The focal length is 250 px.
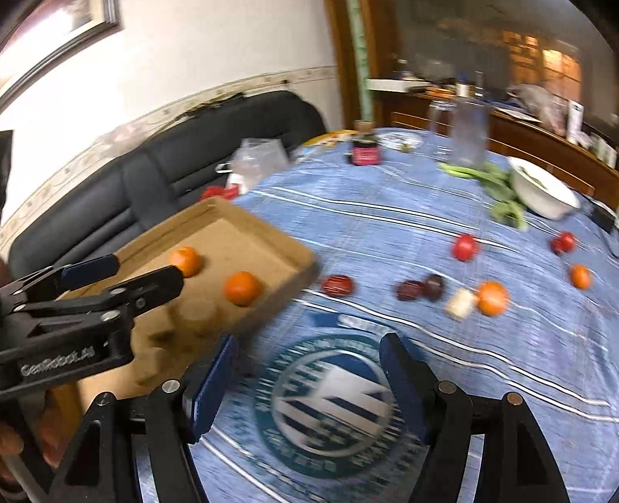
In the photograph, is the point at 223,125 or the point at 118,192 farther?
the point at 223,125

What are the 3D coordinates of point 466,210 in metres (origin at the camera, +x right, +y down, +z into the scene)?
(0.225, -0.062, 0.308)

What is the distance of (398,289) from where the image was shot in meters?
0.216

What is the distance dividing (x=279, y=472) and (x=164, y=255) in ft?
0.972

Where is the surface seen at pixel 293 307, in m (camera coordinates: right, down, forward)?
(-0.015, 0.052, 0.232)

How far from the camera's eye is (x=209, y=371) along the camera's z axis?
7.8 cm

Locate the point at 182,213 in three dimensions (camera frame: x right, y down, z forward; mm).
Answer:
(-178, -56, 319)

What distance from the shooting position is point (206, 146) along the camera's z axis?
38.98 inches

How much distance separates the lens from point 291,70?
4.105 feet

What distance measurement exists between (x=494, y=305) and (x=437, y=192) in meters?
0.232

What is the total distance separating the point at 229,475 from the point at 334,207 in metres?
0.334

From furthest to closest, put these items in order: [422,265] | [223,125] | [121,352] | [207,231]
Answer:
[223,125] → [207,231] → [422,265] → [121,352]

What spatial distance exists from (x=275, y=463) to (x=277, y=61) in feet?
5.476

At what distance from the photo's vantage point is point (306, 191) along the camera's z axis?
1.233 ft

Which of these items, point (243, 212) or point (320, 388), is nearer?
point (320, 388)

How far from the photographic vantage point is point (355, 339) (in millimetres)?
197

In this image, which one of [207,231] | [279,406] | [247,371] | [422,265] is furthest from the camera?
[207,231]

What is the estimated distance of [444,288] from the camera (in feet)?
0.659

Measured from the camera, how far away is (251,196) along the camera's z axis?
0.403 metres

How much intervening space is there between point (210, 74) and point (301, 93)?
0.580m

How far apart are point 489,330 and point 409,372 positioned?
6.36 inches

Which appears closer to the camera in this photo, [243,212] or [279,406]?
[279,406]

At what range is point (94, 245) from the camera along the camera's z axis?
77.5cm
